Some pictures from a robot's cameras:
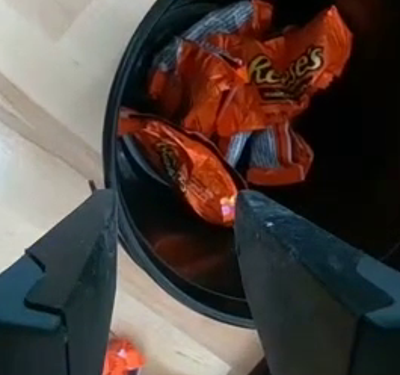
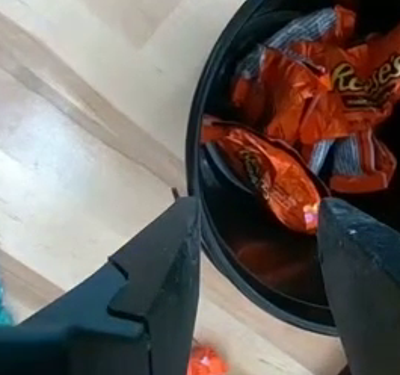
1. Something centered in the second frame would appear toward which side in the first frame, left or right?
left
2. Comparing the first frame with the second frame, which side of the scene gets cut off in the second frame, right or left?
right
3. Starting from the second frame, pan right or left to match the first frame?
right
